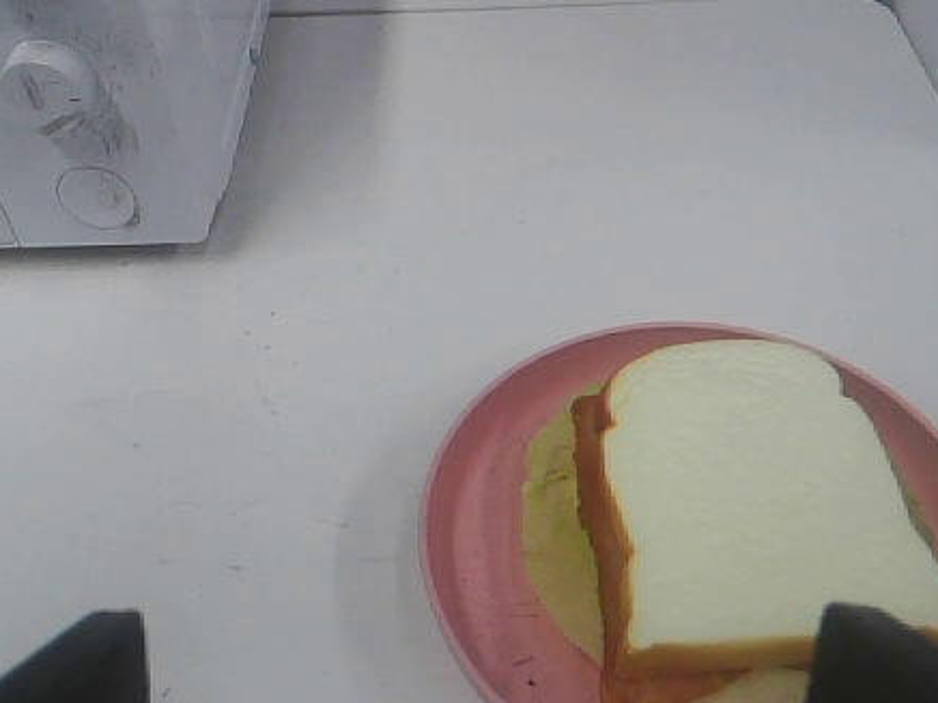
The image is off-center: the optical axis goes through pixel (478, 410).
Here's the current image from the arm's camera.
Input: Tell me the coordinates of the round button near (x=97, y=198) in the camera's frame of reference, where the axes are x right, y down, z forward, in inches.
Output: -7.0, -3.8, 19.9
